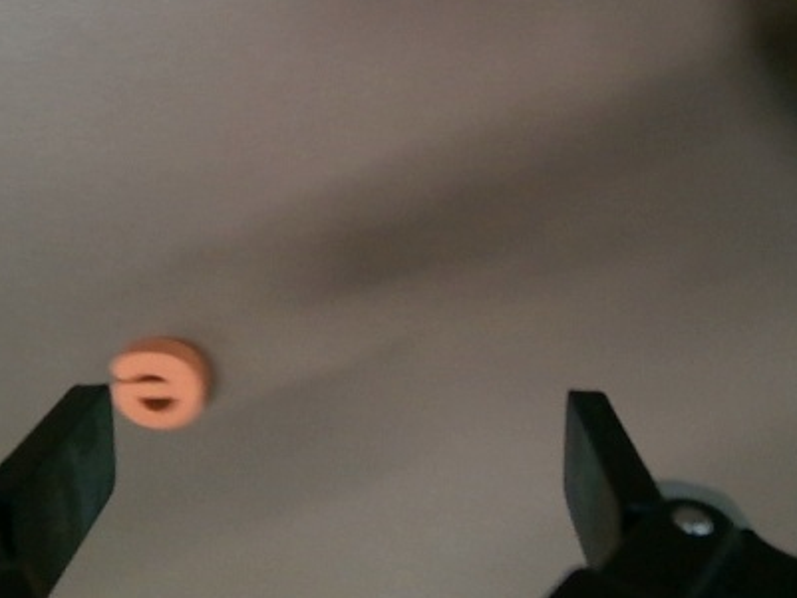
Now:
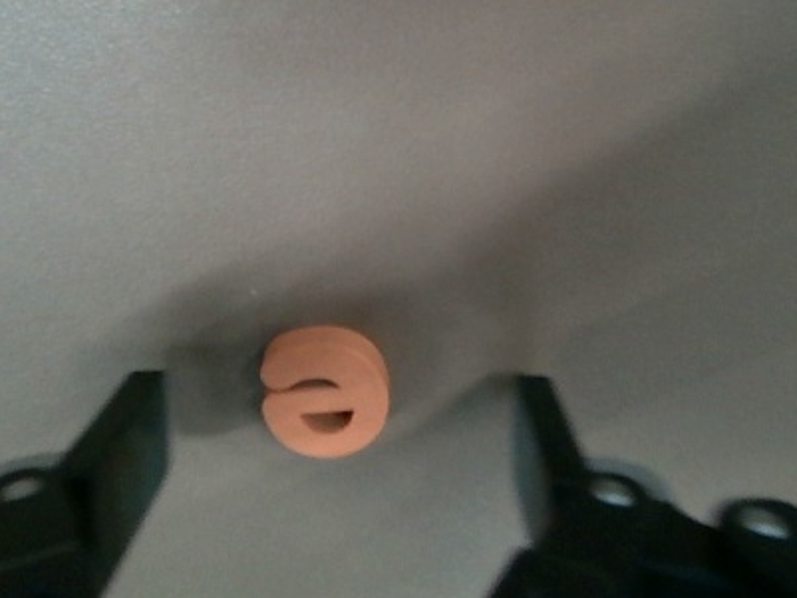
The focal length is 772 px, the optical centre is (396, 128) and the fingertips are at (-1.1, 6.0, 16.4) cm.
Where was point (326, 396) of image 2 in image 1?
[157, 387]
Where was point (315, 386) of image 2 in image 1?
[150, 380]
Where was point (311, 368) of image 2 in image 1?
[148, 368]
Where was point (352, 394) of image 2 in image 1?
[176, 387]
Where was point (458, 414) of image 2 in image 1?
[270, 402]
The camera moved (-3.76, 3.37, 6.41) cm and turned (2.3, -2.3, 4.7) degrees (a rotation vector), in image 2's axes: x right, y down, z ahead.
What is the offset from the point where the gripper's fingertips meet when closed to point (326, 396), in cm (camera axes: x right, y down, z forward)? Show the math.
In image 1: (157, 387)
Lens distortion: small
Without the rotation = (157, 387) rotated by (-2.3, 2.3, -4.7) degrees = (211, 436)
Shift in x = 211 - 326 = -115 px
Pixels from centre = 211 - 396 = -185 px
Depth = (focal length * move right - pixels from centre * move ahead) / shift = (772 * (-3.76) - (-185) * 6.41) / (-115) = (-2902.72 - (-1185.85)) / (-115) = -1716.87 / (-115) = 14.9 cm
Right of the camera = (x - centre x) * depth / focal length = (326 - 396) * 14.9 / 772 = -1.4 cm
Down from the camera = (y - centre y) * depth / focal length = (396 - 128) * 14.9 / 772 = 5.2 cm
Offset = (right, down, depth) - fingertips = (-1.4, 5.2, 14.9) - (-1.1, 6.0, 16.4) = (-0.3, -0.8, -1.5) cm
Between the fingers? yes
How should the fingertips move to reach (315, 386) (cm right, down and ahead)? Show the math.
In image 1: (150, 380)
Lens distortion: small
Without the rotation = (150, 380) rotated by (-2.3, 2.3, -4.7) degrees = (203, 430)
Shift in x = 203 - 315 = -112 px
Pixels from centre = 203 - 396 = -193 px
Depth = (focal length * move right - pixels from centre * move ahead) / shift = (772 * (-3.76) - (-193) * 6.41) / (-112) = (-2902.72 - (-1237.13)) / (-112) = -1665.59 / (-112) = 14.9 cm
Right of the camera = (x - centre x) * depth / focal length = (315 - 396) * 14.9 / 772 = -1.6 cm
Down from the camera = (y - centre y) * depth / focal length = (386 - 128) * 14.9 / 772 = 5.0 cm
Offset = (right, down, depth) - fingertips = (-1.6, 5.0, 14.9) - (-1.1, 6.0, 16.4) = (-0.5, -1.0, -1.5) cm
Between the fingers? maybe
